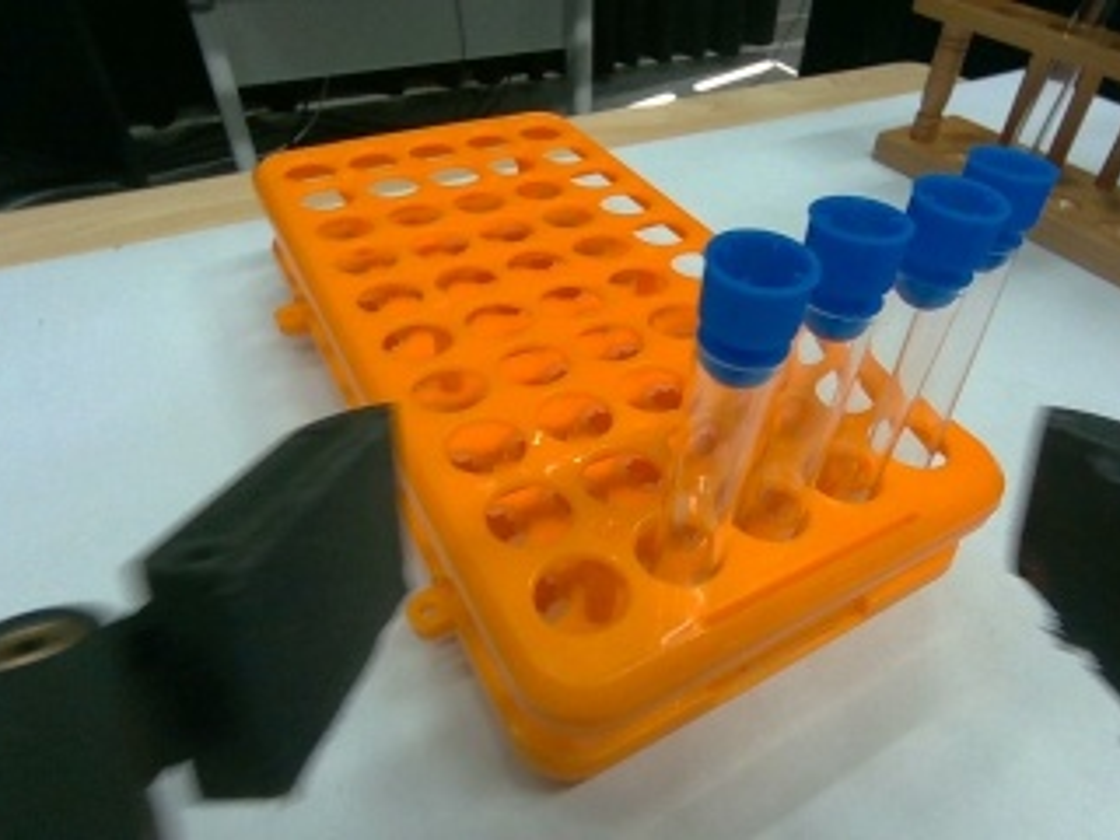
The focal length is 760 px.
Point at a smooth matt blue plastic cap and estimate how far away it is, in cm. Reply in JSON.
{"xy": [761, 271], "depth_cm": 11.2}
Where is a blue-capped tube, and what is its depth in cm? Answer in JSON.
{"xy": [957, 208], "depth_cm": 13.3}
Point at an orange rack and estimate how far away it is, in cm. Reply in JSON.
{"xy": [488, 253], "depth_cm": 23.5}
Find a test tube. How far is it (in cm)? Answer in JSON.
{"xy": [859, 232], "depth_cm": 12.2}
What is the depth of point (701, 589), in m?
0.148
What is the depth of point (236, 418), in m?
0.245
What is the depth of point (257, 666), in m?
0.063
